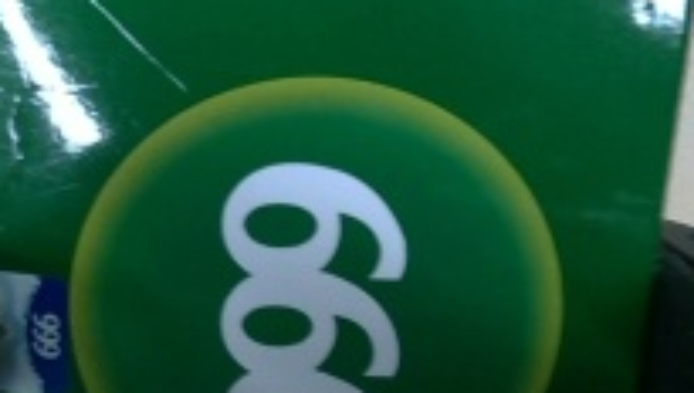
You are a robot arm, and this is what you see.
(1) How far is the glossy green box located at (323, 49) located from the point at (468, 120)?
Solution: 0.6 in.
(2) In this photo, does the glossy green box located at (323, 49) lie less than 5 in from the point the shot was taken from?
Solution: Yes.
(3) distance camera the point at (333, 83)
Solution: 2.7 in.
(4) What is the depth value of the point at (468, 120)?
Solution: 2.8 in.
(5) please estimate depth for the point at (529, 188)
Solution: 2.9 in.
